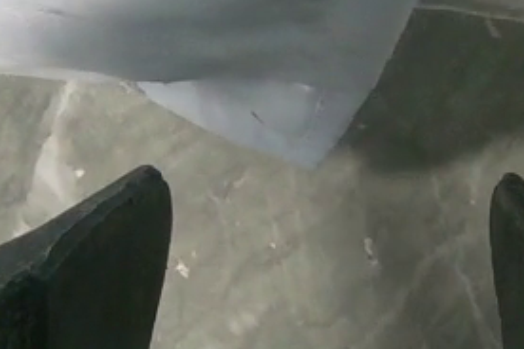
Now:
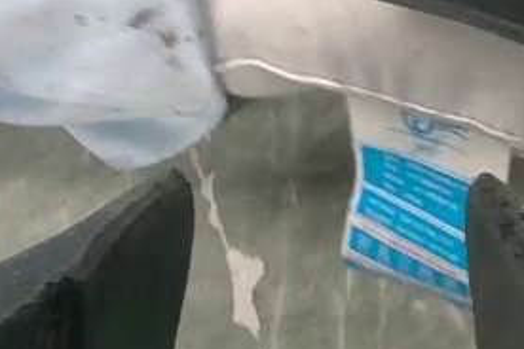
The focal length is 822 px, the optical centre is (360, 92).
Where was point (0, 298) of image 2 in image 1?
on the gripper
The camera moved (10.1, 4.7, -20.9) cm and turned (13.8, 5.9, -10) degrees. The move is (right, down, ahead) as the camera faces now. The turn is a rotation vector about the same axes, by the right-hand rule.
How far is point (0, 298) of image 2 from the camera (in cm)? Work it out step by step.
Same point in image 1: it moves with the camera, so can't triangulate
Depth ≈ 8.7 cm
